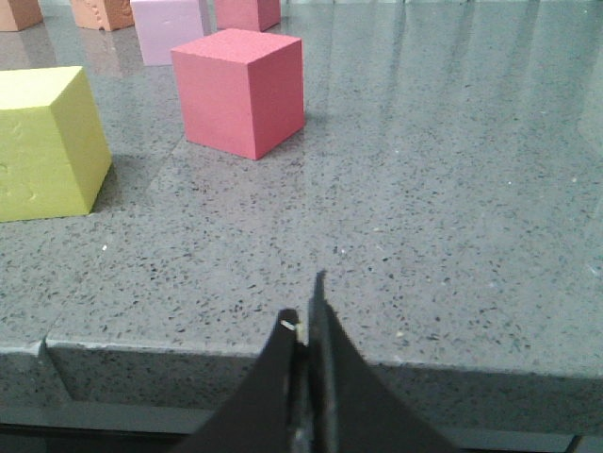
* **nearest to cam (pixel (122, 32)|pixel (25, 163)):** pixel (25, 163)
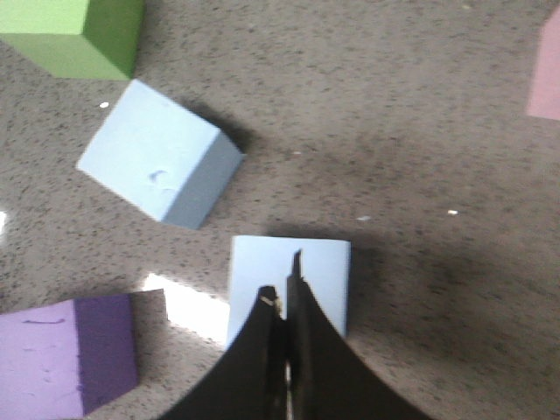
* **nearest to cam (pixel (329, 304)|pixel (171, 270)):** pixel (329, 304)
